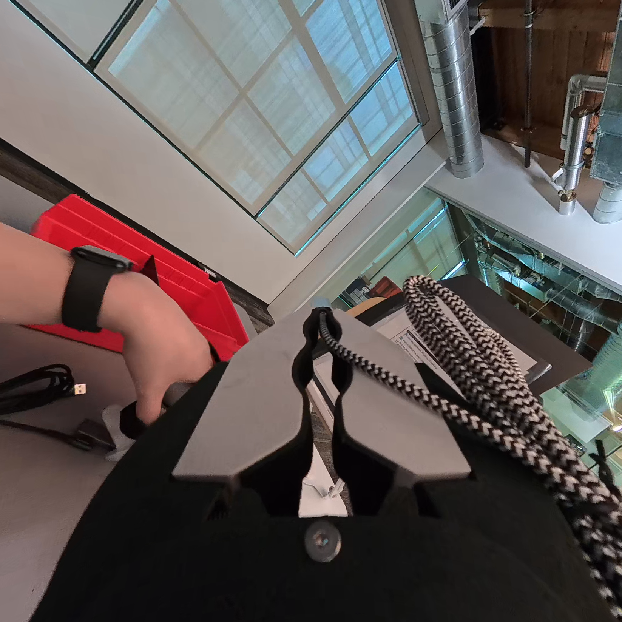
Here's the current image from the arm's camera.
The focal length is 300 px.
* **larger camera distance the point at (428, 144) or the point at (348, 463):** point at (428, 144)
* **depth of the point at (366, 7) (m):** 2.66
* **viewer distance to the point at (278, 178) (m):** 3.20
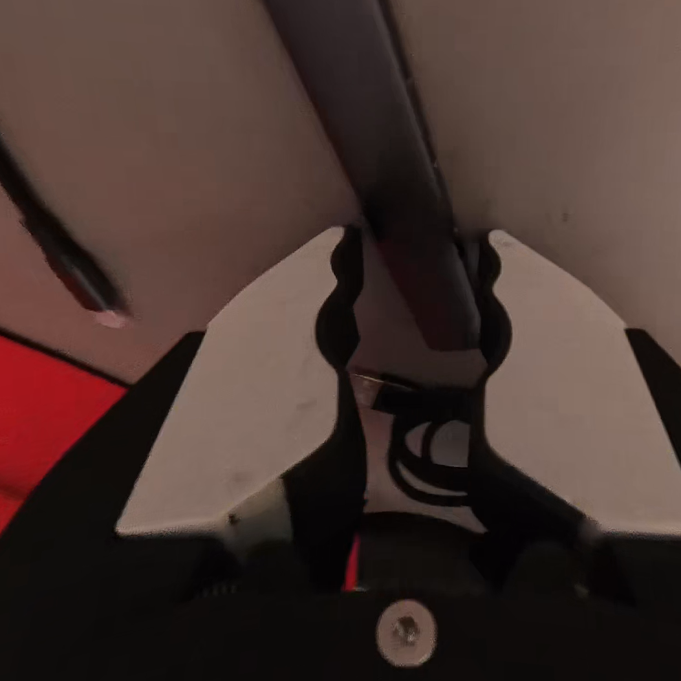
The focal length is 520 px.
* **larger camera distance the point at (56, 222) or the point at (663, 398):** point at (56, 222)
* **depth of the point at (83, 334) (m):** 0.21
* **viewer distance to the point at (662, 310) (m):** 0.15
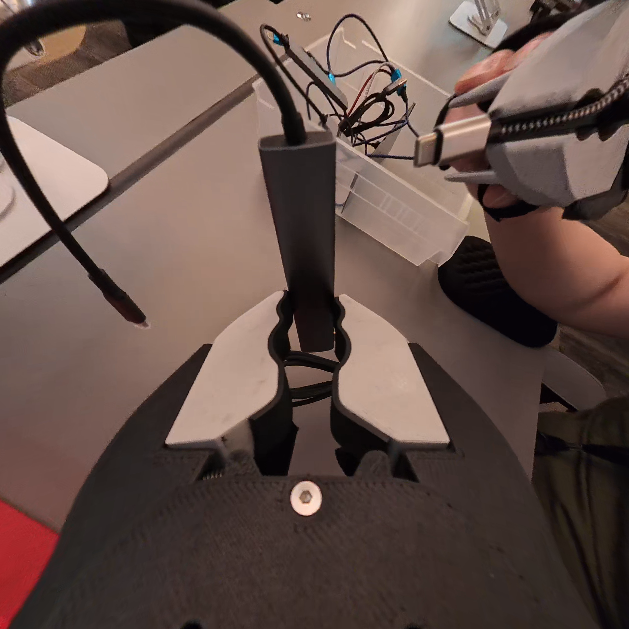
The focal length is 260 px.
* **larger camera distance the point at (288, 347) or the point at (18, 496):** point at (18, 496)
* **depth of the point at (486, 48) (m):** 0.78
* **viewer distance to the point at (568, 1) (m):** 1.07
